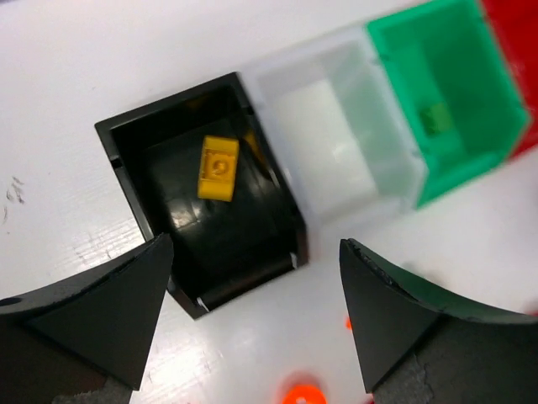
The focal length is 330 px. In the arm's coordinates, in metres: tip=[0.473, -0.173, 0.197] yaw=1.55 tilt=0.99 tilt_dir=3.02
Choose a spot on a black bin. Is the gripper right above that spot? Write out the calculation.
Black bin: at (144, 203)
Going straight down, the gripper lands at: (235, 239)
Error right in the picture ≈ -0.076 m
Error up in the picture ≈ 0.027 m
Picture right, in the arm's axes = (cos(yaw), sin(yaw)) = (cos(1.55), sin(1.55)) = (0.021, 1.000)
Picture up, in the arm's axes = (-sin(yaw), cos(yaw)) = (-1.000, 0.021)
Move = error right × picture right + error up × picture up = -0.076 × (0.021, 1.000) + 0.027 × (-1.000, 0.021) = (-0.029, -0.075) m
Target = tip + move = (0.473, -0.173) + (-0.029, -0.075) = (0.444, -0.248) m
Distance to move = √((-0.029)² + (-0.075)²) = 0.080 m
Lined up (within 0.02 m)? 0.080 ≥ 0.02, so no
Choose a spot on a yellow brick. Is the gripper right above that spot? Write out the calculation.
Yellow brick: at (219, 168)
Going straight down, the gripper lands at: (235, 239)
Error right in the picture ≈ -0.017 m
Error up in the picture ≈ 0.068 m
Picture right, in the arm's axes = (cos(yaw), sin(yaw)) = (cos(1.55), sin(1.55)) = (0.021, 1.000)
Picture up, in the arm's axes = (-sin(yaw), cos(yaw)) = (-1.000, 0.021)
Move = error right × picture right + error up × picture up = -0.017 × (0.021, 1.000) + 0.068 × (-1.000, 0.021) = (-0.068, -0.016) m
Target = tip + move = (0.473, -0.173) + (-0.068, -0.016) = (0.405, -0.189) m
Distance to move = √((-0.068)² + (-0.016)²) = 0.070 m
Lined up (within 0.02 m)? 0.070 ≥ 0.02, so no
